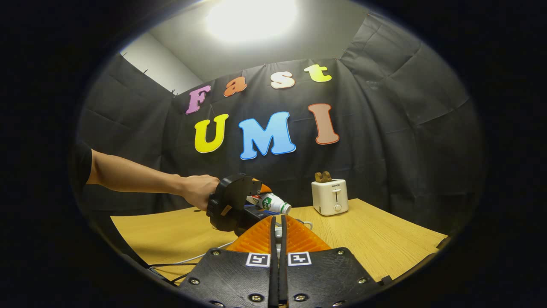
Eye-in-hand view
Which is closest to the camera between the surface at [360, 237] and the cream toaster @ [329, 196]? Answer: It's the surface at [360, 237].
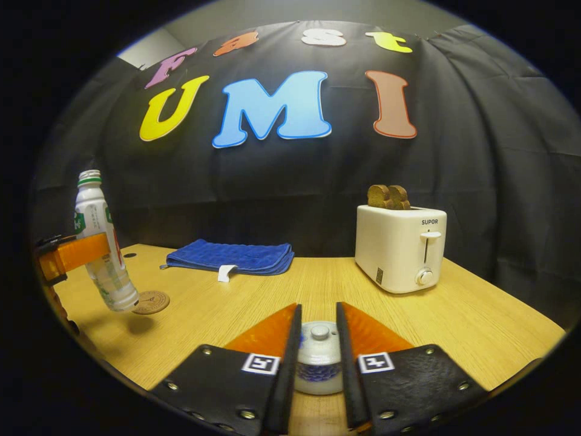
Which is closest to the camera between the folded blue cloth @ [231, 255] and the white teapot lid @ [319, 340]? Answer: It's the white teapot lid.
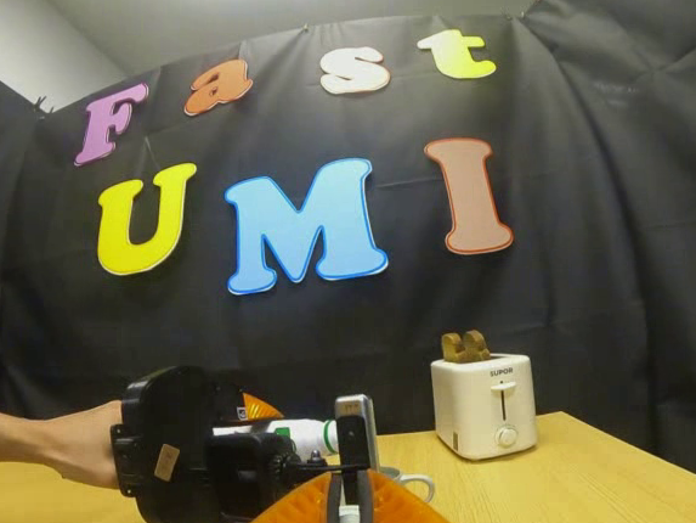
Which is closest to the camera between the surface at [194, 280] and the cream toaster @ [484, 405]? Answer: It's the cream toaster @ [484, 405].
